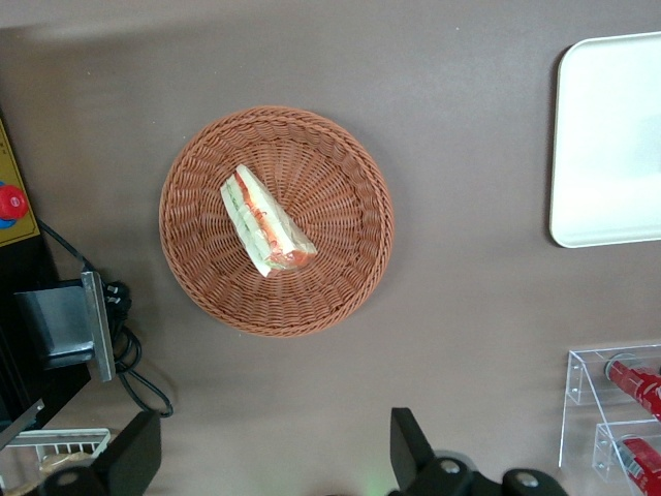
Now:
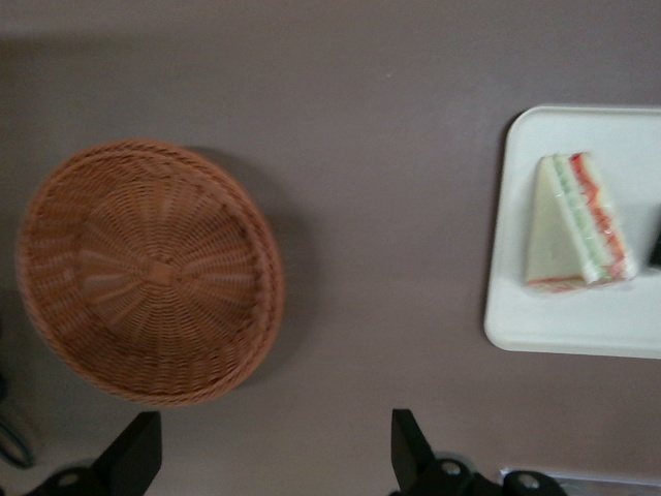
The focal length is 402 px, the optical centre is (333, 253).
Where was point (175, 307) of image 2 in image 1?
hidden
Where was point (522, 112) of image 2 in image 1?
[569, 46]
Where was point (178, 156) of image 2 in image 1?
[298, 116]
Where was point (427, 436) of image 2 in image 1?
[508, 332]
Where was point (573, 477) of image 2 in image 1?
[627, 347]
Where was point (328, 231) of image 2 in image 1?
[416, 169]
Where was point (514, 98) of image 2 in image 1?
[562, 35]
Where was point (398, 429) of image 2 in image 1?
on the gripper
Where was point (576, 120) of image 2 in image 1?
[614, 47]
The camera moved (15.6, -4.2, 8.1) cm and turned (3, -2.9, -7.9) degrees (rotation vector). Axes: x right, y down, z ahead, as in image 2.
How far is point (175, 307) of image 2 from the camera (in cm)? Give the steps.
In image 1: hidden, so can't triangulate
Estimated depth ~ 47.1 cm
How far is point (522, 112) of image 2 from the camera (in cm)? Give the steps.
In image 1: (569, 46)
Lens distortion: small
Corrected for the turn = (569, 46) rotated by (-3, 2.9, 7.9) degrees = (617, 101)
Disparity in x = 617 - 522 = 95 px
Pixels from centre = 617 - 333 = 284 px
Depth = (focal length * move right - pixels from centre * move ahead) / disparity = (402 * 15.6 - 284 * 8.1) / 95 = (6271.2 - 2300.4) / 95 = 3970.8 / 95 = 41.8 cm
